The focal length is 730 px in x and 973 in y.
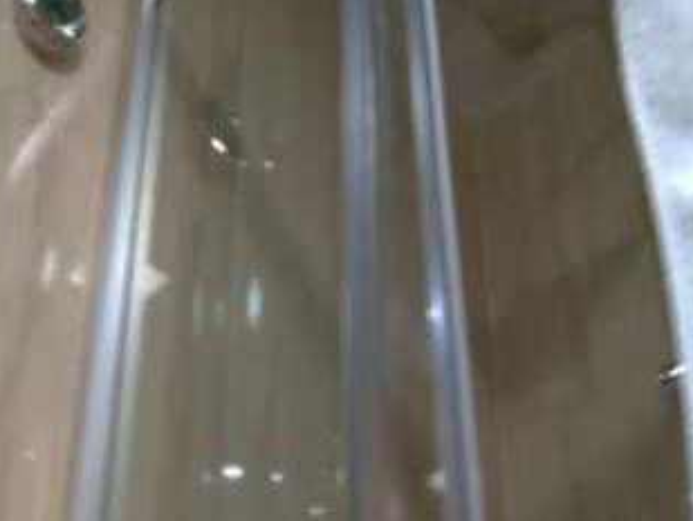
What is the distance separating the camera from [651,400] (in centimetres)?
119.0

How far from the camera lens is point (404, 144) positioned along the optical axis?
0.587 metres

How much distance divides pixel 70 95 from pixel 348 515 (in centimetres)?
61.0

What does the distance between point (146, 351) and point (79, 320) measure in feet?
0.292

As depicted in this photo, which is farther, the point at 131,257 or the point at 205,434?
the point at 131,257

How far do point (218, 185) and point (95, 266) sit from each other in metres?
0.161

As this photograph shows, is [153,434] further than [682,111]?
Yes

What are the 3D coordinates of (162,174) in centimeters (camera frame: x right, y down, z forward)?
(-23.2, -8.0, 91.8)

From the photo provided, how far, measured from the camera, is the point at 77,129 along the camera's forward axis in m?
0.897

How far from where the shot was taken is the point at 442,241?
540mm

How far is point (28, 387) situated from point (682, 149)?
2.033 ft

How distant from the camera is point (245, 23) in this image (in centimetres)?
90.5

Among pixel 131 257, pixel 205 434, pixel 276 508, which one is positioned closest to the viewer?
pixel 276 508

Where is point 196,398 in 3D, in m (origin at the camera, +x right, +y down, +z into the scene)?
(-0.152, 0.104, 0.719)

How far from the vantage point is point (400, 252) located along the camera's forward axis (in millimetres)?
544

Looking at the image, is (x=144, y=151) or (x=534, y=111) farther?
(x=534, y=111)

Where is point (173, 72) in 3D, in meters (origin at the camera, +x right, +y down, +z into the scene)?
(-0.231, -0.184, 0.980)

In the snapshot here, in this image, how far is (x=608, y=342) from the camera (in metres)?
1.283

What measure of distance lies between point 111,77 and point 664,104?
28.52 inches

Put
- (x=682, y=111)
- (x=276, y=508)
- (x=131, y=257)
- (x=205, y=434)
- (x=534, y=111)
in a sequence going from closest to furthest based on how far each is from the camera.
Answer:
(x=682, y=111), (x=276, y=508), (x=205, y=434), (x=131, y=257), (x=534, y=111)

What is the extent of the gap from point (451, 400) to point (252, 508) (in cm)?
21.2

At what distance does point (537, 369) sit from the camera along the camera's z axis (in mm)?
1363

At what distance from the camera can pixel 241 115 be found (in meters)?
0.880
